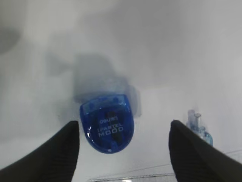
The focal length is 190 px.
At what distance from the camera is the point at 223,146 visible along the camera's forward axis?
0.166 meters

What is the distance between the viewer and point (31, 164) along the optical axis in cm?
7.1

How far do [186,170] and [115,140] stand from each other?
51 millimetres

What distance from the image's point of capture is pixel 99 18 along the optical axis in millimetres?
133

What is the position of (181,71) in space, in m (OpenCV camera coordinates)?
(0.048, -0.011, 0.149)

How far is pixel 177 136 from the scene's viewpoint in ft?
0.345

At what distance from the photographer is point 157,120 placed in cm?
15.3

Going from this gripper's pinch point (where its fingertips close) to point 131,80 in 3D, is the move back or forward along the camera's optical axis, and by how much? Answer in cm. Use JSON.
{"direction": "forward", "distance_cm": 2.4}

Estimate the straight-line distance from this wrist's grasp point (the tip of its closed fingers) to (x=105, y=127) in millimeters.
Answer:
15

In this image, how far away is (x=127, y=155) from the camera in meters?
0.154

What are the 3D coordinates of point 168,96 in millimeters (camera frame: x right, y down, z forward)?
(38, 9, 151)

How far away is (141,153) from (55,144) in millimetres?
88

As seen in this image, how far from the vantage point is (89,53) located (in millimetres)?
136

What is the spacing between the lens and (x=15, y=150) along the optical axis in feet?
0.459

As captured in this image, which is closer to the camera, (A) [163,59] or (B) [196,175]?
(B) [196,175]

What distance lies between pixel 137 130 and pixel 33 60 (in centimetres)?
9.5

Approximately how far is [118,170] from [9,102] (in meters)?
0.099

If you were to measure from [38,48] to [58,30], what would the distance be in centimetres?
1.9

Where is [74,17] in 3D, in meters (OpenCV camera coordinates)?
(-0.033, -0.047, 0.131)

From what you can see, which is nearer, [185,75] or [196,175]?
[196,175]

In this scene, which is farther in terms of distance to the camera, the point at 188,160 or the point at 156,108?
the point at 156,108

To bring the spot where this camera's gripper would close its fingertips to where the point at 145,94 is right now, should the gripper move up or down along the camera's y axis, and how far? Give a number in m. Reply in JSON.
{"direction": "up", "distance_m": 0.024}

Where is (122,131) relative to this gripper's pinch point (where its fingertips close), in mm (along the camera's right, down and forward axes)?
(-2, 1, 9)

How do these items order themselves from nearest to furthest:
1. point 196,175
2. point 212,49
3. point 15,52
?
point 196,175 < point 15,52 < point 212,49

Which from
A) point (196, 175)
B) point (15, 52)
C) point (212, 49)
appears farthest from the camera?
point (212, 49)

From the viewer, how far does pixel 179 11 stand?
141mm

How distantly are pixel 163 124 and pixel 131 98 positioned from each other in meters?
0.036
